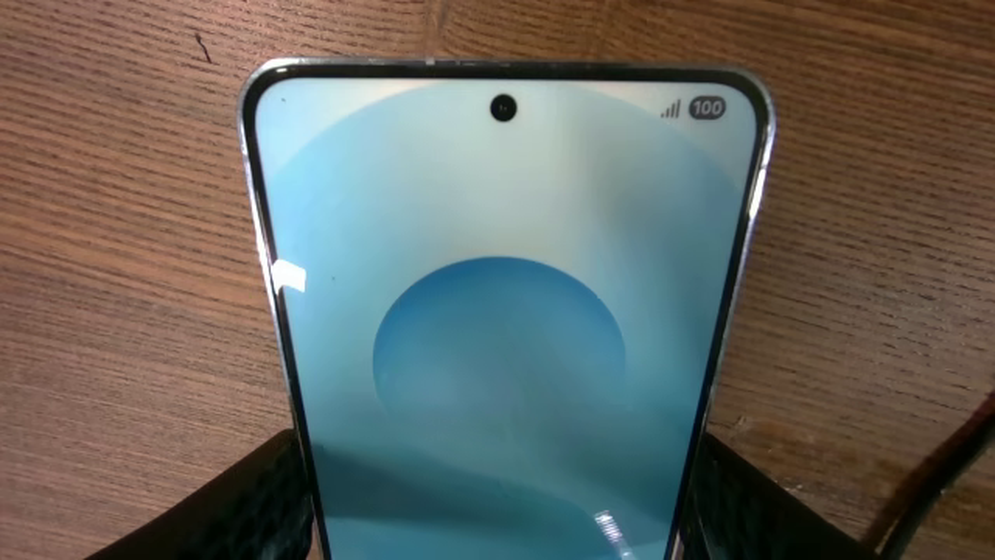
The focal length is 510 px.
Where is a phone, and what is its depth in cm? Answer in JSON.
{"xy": [506, 207], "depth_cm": 7.0}
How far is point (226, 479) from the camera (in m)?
0.07
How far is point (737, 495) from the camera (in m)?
0.07
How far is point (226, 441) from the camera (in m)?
0.15
